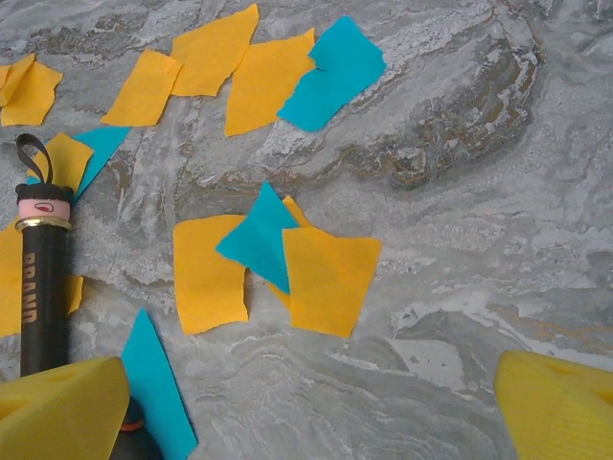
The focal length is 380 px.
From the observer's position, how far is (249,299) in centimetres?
20.3

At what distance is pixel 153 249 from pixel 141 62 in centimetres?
14.5

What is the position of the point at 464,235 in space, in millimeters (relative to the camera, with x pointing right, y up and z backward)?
(77, -2, -183)

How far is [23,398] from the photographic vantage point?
0.068 m

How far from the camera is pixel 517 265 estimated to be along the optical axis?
0.567 feet

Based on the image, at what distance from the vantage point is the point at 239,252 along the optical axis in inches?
8.19

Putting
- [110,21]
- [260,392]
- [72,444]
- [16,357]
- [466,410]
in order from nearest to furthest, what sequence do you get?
[72,444]
[466,410]
[260,392]
[16,357]
[110,21]

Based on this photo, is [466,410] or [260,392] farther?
[260,392]

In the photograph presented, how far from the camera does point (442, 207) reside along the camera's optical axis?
189mm

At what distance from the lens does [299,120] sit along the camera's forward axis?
0.731 feet

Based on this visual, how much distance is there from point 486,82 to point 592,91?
0.049 metres

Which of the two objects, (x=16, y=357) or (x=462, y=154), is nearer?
(x=462, y=154)

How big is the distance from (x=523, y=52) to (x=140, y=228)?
9.59 inches

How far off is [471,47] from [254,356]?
20.7cm

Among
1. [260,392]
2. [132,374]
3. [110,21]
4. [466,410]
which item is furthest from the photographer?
[110,21]

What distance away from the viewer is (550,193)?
0.582 ft

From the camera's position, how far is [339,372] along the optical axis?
18.1cm

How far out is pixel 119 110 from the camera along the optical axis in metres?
0.267

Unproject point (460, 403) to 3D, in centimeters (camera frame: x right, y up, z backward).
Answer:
(6.8, -7.7, -16.5)

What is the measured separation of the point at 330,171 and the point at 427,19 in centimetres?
10.9

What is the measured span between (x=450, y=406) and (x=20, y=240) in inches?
11.40

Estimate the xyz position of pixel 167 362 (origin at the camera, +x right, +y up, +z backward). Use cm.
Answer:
(-7.8, -7.3, -20.6)

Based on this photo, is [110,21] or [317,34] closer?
[317,34]
